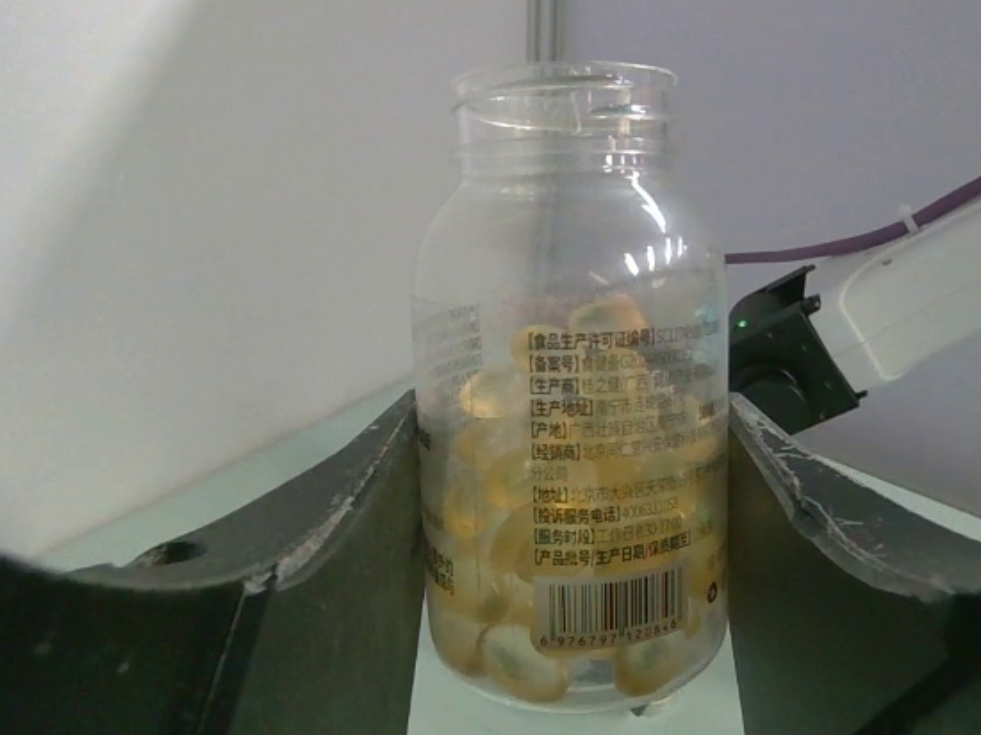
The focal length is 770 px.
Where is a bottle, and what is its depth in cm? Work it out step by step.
Position in the image: (568, 284)
Edges: (416, 387), (725, 387)
Apparent size = 725 − 416 = 309 px
Real size ≈ 4.7 cm
Distance = focal length × real size ÷ apparent size = 770 × 4.7 ÷ 309 = 11.7 cm
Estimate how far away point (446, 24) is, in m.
0.798
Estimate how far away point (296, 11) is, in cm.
65.8
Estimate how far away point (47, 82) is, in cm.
52.2
